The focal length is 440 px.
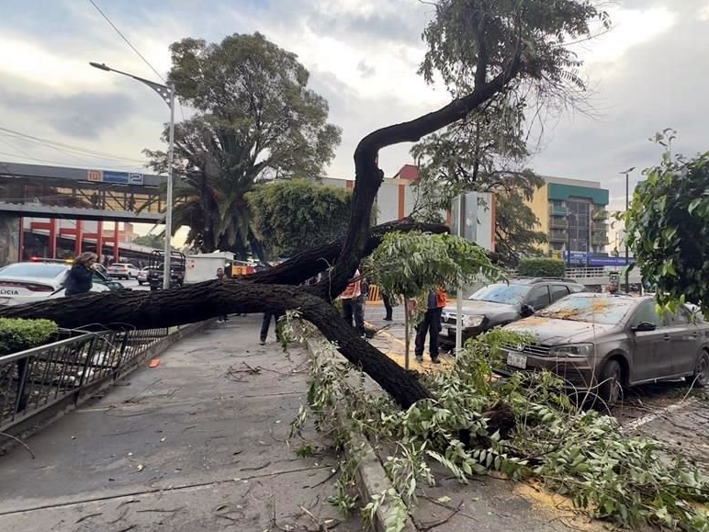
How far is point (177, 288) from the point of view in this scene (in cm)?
519

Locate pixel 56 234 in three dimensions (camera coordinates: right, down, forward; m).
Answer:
(-28.11, -2.91, 41.31)

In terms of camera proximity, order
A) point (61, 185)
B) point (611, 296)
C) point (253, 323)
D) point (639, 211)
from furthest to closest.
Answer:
point (61, 185) → point (253, 323) → point (611, 296) → point (639, 211)

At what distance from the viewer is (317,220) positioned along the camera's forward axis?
683 inches

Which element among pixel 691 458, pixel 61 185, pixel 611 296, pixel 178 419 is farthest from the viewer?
pixel 61 185

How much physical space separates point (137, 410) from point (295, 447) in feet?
7.43

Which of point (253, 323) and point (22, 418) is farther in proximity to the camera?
point (253, 323)

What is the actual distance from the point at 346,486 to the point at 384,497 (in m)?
0.64

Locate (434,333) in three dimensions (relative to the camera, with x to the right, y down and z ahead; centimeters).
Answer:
(135, 113, 739)

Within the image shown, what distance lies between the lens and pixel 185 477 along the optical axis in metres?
3.48

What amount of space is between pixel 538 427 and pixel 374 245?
103 inches

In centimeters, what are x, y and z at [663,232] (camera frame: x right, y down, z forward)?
(161, -18, 232)

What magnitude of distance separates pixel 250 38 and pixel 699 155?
26.1m

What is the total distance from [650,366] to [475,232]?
3162 millimetres

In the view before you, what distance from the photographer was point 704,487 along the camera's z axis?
285 cm

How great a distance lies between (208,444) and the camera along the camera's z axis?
4161 mm

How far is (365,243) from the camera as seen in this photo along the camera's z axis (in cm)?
508

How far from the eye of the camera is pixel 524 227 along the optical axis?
2878 centimetres

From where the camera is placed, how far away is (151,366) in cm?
738

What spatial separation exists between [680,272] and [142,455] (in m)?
4.28

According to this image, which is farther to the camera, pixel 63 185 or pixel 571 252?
pixel 571 252

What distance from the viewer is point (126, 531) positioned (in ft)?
8.99
